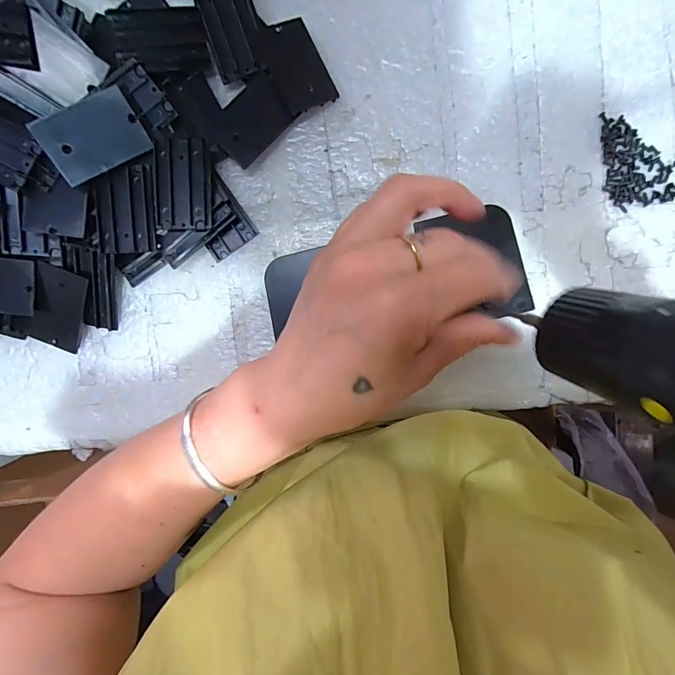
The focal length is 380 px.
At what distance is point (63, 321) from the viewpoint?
0.862ft

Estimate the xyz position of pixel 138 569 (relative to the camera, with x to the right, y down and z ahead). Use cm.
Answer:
(-10.9, 12.7, 20.9)

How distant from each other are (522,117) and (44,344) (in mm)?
361

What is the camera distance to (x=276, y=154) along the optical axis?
25.6cm

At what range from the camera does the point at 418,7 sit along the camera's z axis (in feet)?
0.823

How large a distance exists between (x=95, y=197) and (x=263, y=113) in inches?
4.69

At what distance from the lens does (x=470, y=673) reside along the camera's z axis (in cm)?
11.6

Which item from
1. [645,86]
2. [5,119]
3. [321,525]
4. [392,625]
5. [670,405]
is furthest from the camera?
[645,86]

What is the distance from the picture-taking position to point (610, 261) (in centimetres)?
26.0

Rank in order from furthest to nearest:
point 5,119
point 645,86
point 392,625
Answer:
point 645,86
point 5,119
point 392,625

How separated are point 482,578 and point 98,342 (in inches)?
10.67

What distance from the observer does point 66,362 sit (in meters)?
0.268

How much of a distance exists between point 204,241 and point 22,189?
0.356 feet

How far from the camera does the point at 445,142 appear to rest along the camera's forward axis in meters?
0.257

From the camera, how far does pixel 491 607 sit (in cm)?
13.3

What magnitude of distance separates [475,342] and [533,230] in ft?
0.433

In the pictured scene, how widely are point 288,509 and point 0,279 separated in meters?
0.237

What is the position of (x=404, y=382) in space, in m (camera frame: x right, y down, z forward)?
(0.028, 0.019, 0.161)

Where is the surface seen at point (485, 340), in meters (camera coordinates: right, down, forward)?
(0.068, 0.001, 0.177)

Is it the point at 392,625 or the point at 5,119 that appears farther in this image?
the point at 5,119

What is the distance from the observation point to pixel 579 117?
0.828 ft

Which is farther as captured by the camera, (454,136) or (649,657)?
(454,136)

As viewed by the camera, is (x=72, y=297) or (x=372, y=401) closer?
(x=372, y=401)
